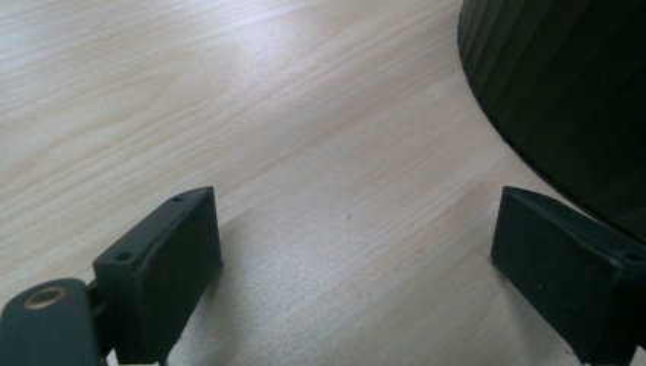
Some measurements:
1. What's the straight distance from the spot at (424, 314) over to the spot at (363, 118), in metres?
0.07 metres
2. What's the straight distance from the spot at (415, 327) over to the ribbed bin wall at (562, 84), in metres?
0.08 metres
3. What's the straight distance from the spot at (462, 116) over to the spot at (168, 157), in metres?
0.11 metres
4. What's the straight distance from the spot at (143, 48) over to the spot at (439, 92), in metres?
0.13 metres
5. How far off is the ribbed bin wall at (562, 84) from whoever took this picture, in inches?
4 inches
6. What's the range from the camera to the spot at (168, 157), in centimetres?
12 centimetres
